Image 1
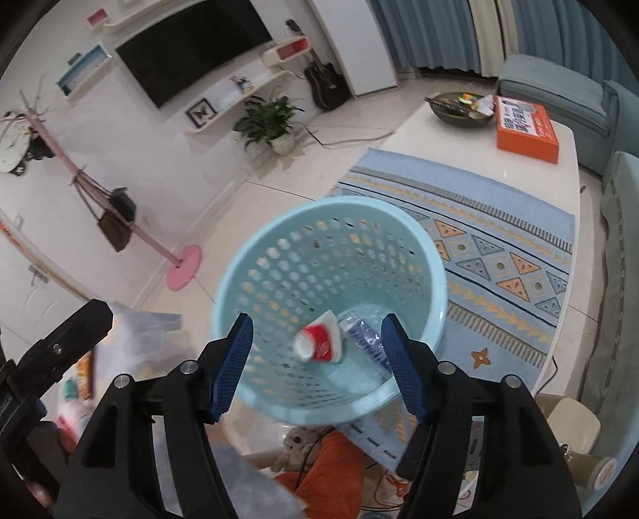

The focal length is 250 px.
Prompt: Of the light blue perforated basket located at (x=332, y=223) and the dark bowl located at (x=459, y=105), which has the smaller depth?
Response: light blue perforated basket

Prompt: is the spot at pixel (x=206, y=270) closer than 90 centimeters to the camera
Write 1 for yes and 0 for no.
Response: 0

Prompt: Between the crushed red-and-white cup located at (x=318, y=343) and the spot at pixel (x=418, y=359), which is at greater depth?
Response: crushed red-and-white cup located at (x=318, y=343)

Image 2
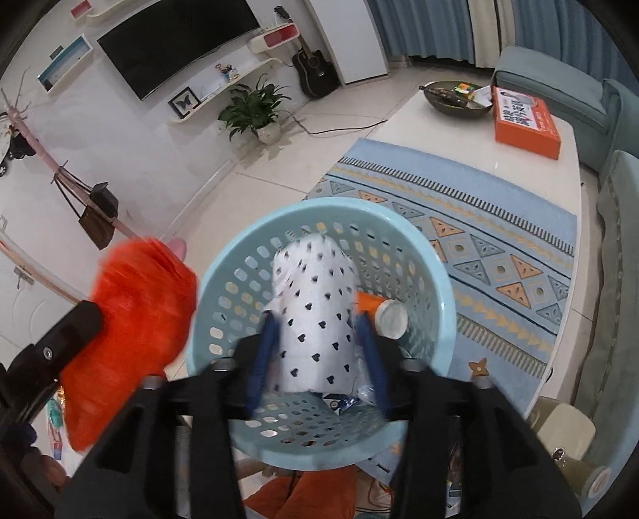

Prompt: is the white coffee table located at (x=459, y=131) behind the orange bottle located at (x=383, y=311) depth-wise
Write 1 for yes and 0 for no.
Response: 1

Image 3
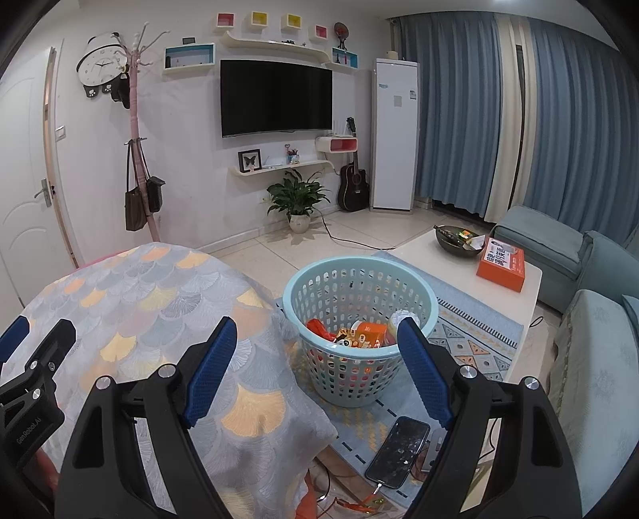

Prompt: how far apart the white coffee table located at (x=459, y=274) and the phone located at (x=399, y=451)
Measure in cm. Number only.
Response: 73.6

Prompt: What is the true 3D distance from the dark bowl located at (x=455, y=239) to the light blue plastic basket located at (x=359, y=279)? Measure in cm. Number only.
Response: 72.2

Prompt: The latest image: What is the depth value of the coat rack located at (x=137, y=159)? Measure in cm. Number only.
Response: 105.9

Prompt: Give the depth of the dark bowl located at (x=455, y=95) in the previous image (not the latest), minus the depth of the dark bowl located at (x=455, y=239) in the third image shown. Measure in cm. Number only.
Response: -41.7

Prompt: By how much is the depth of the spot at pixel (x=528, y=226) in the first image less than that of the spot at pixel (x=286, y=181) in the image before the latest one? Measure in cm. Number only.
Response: 96.8

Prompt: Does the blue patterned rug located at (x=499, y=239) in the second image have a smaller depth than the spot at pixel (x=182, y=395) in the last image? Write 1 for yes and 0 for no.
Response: 0

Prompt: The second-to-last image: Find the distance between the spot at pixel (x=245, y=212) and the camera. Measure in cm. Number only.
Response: 137.0

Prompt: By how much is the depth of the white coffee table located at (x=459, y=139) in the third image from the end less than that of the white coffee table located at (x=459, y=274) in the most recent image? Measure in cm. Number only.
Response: 24.6

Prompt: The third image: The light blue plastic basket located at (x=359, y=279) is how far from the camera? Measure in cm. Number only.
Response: 52.8

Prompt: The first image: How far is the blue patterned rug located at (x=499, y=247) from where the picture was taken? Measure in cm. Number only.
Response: 41.8

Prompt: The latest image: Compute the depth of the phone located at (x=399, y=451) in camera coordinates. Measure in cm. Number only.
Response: 35.0

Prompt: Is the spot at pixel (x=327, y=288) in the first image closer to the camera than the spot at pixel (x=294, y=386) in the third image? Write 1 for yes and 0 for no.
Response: 0

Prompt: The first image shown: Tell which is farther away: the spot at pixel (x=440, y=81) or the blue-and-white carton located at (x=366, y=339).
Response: spot at pixel (x=440, y=81)

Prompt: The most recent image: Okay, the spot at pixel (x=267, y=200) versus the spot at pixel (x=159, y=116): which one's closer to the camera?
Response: spot at pixel (x=159, y=116)

